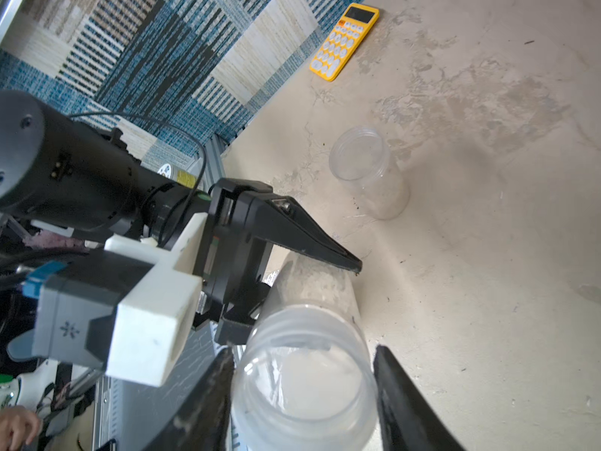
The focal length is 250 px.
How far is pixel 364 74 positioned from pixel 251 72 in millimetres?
301

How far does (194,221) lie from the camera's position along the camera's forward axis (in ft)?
0.494

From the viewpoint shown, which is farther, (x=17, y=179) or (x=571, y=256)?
(x=571, y=256)

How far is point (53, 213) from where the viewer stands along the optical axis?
13.7 cm

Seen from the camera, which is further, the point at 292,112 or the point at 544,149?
the point at 292,112

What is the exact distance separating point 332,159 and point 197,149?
22.16 inches

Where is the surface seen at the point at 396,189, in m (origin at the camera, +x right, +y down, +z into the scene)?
(0.116, -0.041, 0.306)

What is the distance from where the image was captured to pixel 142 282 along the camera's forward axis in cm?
9.8

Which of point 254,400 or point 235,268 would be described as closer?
point 254,400

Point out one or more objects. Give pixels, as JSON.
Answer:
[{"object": "cloudy lid", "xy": [299, 323]}]

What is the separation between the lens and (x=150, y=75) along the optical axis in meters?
0.554

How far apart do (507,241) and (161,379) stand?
0.336 meters

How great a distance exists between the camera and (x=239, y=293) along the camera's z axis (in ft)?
0.609

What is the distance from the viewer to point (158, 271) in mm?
106

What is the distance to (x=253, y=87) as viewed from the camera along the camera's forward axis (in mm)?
647

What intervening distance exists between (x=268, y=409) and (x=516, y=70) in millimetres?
439

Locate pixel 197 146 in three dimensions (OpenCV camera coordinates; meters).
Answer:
(-0.292, -0.208, 0.718)

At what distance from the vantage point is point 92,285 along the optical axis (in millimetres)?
89
